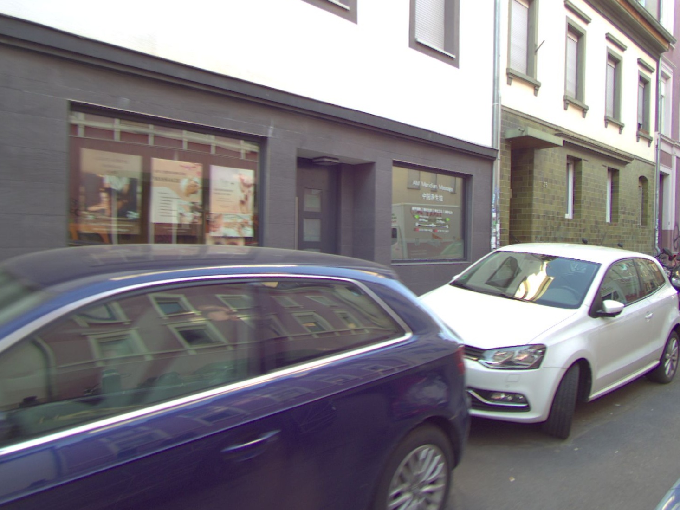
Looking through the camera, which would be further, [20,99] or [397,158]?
[397,158]

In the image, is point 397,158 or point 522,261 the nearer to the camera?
point 522,261

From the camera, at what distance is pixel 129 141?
510 centimetres

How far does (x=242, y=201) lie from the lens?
19.2ft

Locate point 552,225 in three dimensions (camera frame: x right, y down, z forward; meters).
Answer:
(5.10, -0.69, 11.17)

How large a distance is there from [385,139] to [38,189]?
4863mm

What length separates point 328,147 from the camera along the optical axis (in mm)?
6558

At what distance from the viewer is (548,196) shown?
11053 mm

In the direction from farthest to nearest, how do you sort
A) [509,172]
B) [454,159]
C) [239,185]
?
[509,172]
[454,159]
[239,185]

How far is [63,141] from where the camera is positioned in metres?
4.38

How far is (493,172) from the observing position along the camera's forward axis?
30.7ft

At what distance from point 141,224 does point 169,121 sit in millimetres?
1178

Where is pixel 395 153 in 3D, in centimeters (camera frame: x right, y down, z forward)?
(90, -159, 749)

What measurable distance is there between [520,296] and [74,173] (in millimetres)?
4571

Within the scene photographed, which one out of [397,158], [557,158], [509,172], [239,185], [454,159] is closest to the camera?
[239,185]

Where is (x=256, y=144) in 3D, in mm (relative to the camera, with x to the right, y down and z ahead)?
(-1123, -1430, 6133)

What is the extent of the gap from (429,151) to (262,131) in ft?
11.0

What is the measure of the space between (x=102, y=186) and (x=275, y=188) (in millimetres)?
2052

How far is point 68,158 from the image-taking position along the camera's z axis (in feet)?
14.8

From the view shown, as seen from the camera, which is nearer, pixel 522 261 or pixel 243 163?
pixel 522 261

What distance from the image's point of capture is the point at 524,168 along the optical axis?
35.5 feet

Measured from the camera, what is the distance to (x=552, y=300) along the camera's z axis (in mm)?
4078

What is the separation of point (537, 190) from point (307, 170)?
6.20 metres
